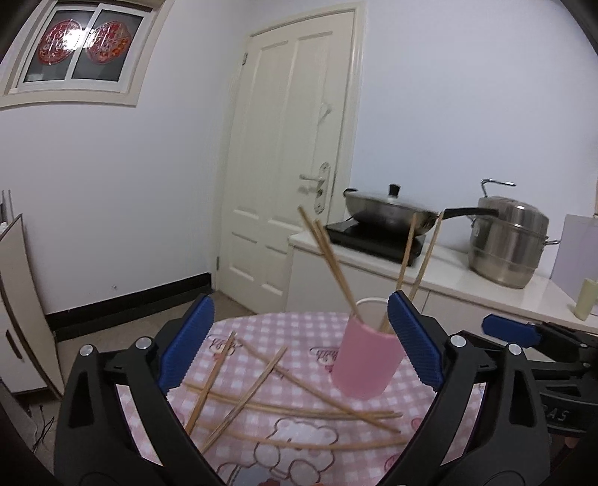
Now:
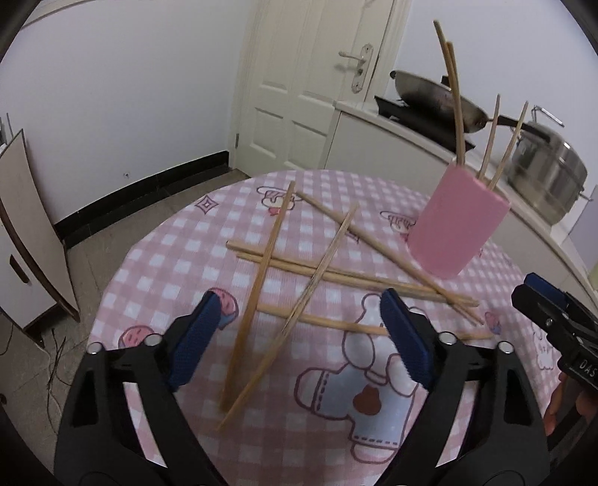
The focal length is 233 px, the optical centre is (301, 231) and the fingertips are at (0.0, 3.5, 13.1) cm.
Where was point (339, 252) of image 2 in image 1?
[262, 388]
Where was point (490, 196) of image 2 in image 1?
[381, 337]
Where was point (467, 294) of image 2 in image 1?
[389, 408]
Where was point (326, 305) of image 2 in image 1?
[245, 425]
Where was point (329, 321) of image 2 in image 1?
[246, 436]
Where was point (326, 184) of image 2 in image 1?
[266, 329]
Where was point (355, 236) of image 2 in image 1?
[280, 374]
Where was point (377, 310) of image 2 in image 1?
[288, 430]
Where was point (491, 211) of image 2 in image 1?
[386, 346]
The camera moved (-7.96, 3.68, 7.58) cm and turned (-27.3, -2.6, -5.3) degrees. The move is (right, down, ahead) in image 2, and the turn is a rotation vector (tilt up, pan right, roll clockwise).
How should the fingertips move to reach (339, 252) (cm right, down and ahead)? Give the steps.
Same point in image 1: (262, 388)
Lens distortion: too large to triangulate
Depth by eye ≈ 21.1 cm
Right of the camera = (x - centre x) * depth / focal length = (339 - 301) * 21.1 / 233 = 3.4 cm
Down from the camera = (y - centre y) * depth / focal length = (252 - 231) * 21.1 / 233 = 1.9 cm
From the fingertips = (right, down, depth) - fingertips = (3.4, 1.9, 21.1) - (0.0, 3.5, 13.1) = (3.4, -1.6, 8.0) cm
Is that point where the fingertips would close? no
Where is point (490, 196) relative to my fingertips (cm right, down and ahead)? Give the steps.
Same point in image 1: (381, 337)
Lens distortion: too large to triangulate
Depth by eye ≈ 14.6 cm
Right of the camera ≈ 16.0 cm
Down from the camera ≈ -2.9 cm
From the fingertips = (right, down, depth) - fingertips = (16.0, -2.9, 14.6) - (0.0, 3.5, 13.1) = (16.0, -6.4, 1.5) cm
Is that point where the fingertips would close? no
